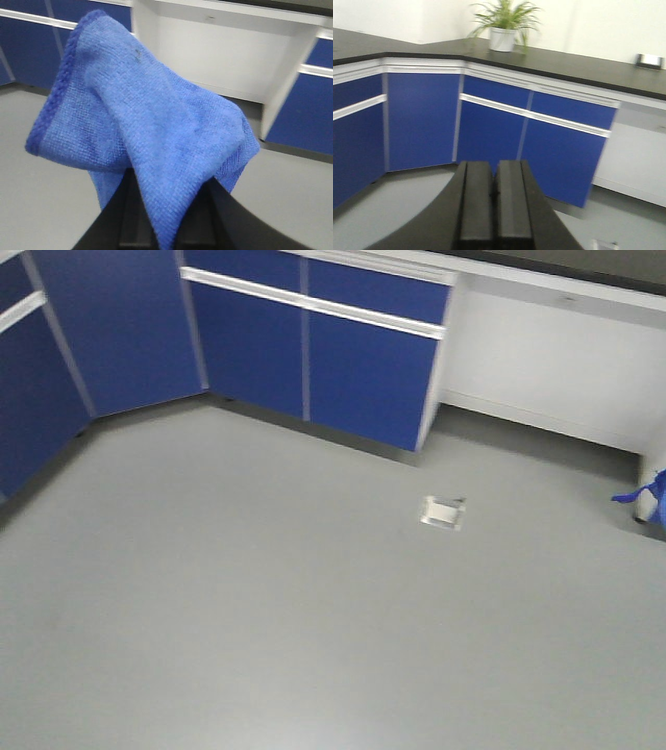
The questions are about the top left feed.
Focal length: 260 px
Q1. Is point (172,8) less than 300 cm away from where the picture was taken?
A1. yes

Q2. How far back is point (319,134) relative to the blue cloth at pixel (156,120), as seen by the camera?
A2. about 111 cm

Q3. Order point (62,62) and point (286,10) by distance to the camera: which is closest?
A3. point (62,62)

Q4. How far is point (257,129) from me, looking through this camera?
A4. about 151 cm

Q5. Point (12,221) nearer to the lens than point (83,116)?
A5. no

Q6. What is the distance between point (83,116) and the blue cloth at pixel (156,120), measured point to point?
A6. about 3 cm

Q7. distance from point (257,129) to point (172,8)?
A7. about 83 cm

